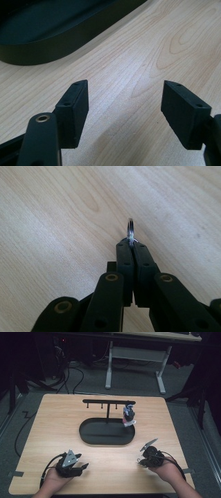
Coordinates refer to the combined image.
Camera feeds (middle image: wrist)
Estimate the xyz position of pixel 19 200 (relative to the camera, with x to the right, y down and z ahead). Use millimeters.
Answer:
(-79, -42, 134)

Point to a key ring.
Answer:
(130, 230)

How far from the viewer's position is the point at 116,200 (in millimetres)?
127

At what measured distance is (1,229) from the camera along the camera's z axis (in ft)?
0.44

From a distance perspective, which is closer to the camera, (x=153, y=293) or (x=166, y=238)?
(x=153, y=293)

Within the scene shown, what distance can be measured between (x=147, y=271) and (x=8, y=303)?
126 mm

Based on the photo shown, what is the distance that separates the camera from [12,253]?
0.13 meters

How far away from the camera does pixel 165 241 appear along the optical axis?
12.2 cm

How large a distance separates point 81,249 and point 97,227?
0.02 m

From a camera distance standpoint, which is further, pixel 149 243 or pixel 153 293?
pixel 149 243

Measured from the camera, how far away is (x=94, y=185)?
0.13 m

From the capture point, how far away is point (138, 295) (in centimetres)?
7.9

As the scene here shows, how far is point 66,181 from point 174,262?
11.4 cm

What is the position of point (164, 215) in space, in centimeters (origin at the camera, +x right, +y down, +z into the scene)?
(4.5, -2.8, 12.3)

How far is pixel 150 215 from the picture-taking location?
0.407 feet

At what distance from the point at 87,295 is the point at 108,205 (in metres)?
0.08

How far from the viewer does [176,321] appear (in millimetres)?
50

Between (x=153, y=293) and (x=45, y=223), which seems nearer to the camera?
(x=153, y=293)
